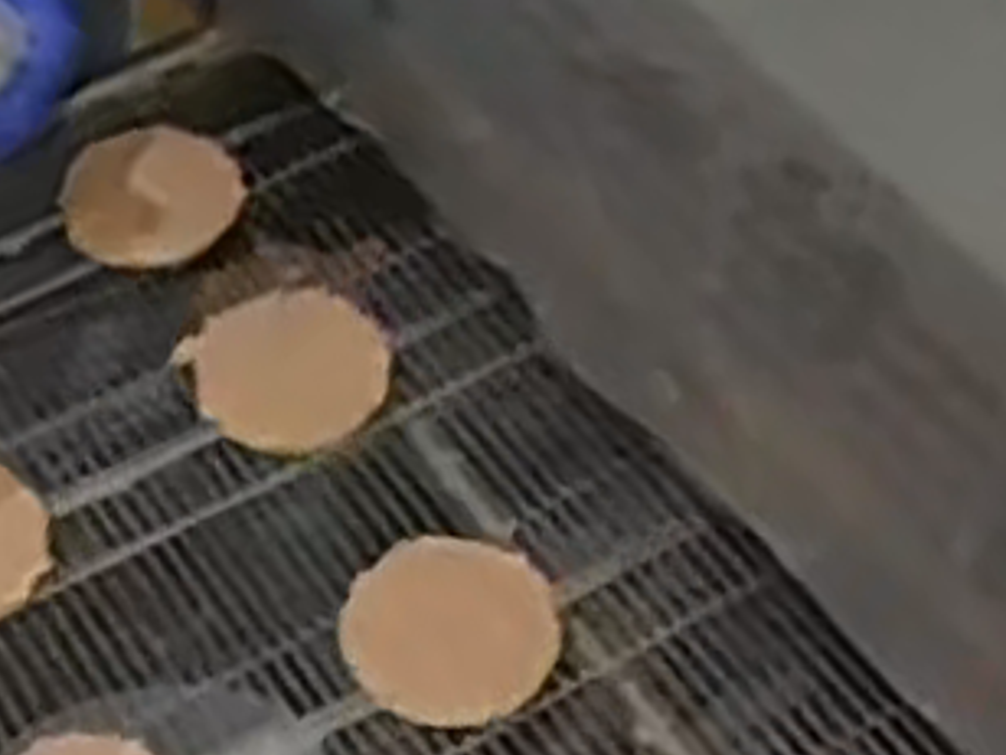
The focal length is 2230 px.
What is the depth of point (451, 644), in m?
0.72
